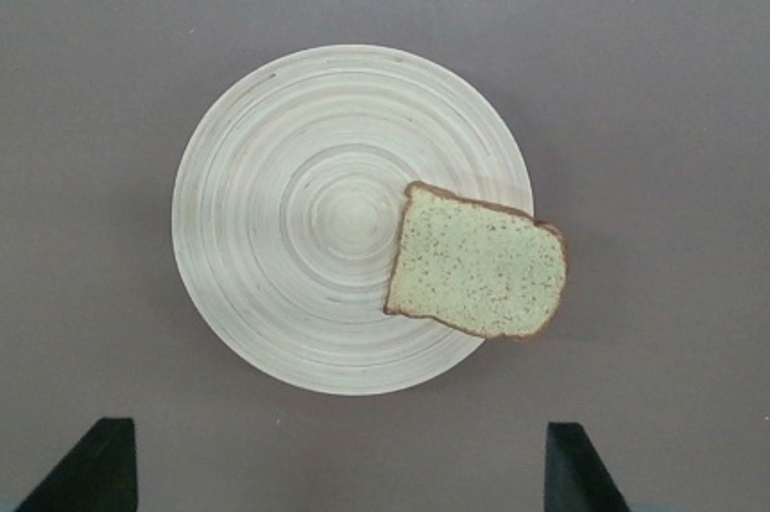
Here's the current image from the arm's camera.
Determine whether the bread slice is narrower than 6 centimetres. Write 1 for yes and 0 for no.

0

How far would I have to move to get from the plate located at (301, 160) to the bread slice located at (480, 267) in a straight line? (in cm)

17.4 centimetres

